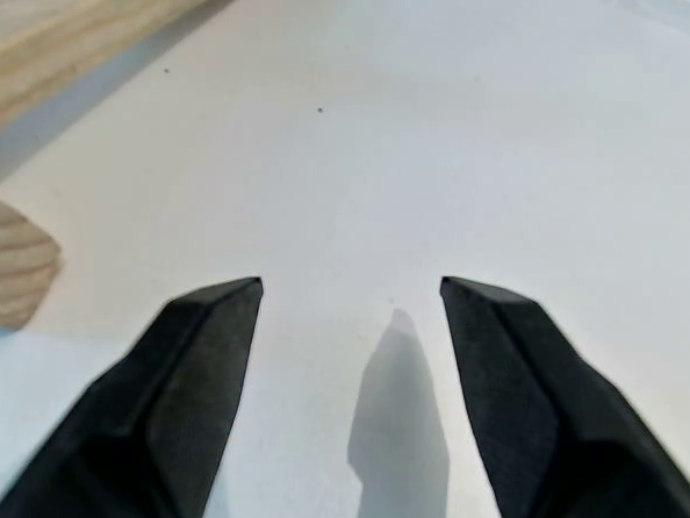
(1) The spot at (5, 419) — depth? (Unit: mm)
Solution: 82 millimeters
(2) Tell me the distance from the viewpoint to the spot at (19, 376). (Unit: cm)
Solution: 8.8 centimeters
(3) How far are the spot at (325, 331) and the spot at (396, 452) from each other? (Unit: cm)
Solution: 3.7 centimeters
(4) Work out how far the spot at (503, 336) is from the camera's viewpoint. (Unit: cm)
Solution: 6.6 centimeters
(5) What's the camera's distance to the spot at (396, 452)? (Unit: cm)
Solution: 8.7 centimeters
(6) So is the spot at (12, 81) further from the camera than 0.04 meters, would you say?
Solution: yes
